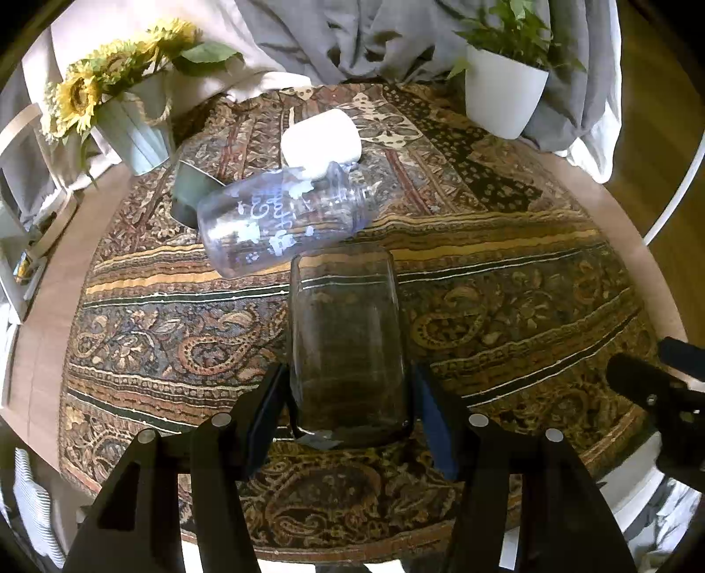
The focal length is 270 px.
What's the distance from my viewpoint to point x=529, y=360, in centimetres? 16.4 cm
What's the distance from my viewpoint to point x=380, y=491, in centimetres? 12.8 cm
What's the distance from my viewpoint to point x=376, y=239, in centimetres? 22.2 cm
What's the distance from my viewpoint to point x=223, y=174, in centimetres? 29.3 cm
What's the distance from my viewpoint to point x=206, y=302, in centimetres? 19.7 cm
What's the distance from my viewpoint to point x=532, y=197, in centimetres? 26.1 cm
